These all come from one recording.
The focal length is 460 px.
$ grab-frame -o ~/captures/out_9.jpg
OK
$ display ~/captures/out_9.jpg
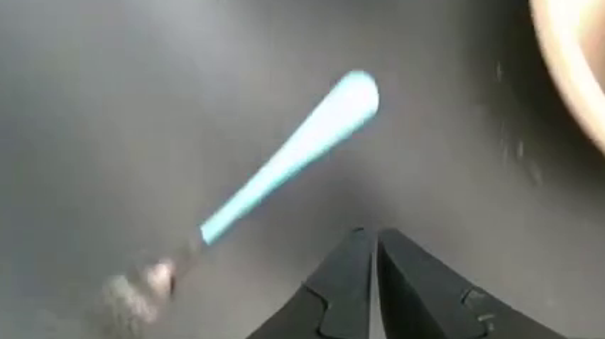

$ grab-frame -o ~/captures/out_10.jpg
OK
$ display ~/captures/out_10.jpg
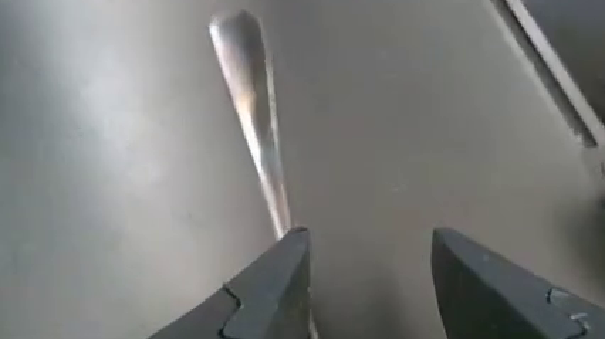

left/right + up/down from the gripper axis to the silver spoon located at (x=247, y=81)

Left 39 mm, up 31 mm.

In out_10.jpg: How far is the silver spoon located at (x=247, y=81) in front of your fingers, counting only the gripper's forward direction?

~61 mm.

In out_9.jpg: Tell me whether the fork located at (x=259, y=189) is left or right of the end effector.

Left.

